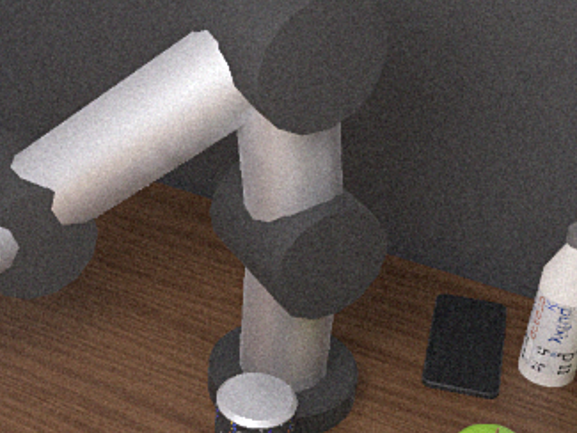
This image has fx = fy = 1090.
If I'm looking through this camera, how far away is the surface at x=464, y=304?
47.3 inches
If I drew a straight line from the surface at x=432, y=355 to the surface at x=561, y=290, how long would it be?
5.8 inches
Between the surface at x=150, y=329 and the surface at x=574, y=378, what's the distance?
16.8 inches
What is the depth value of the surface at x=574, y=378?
44.3 inches
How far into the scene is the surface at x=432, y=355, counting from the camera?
44.3 inches
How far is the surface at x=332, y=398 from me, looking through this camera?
40.2 inches
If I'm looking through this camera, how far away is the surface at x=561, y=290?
41.5 inches
